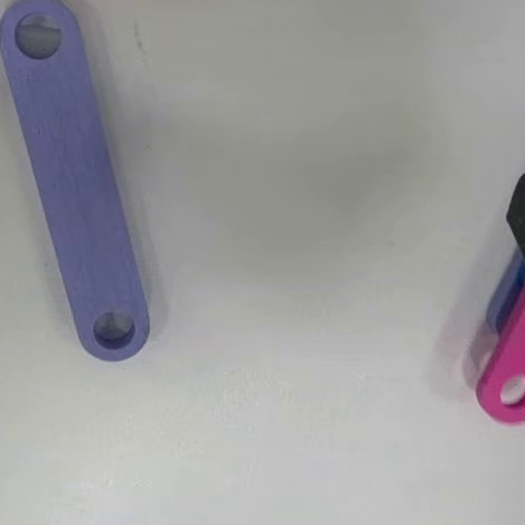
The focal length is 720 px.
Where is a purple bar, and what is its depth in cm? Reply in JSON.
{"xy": [75, 179], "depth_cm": 16.8}
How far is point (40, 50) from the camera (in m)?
0.164
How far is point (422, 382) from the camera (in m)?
0.197
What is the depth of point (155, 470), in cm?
19.3
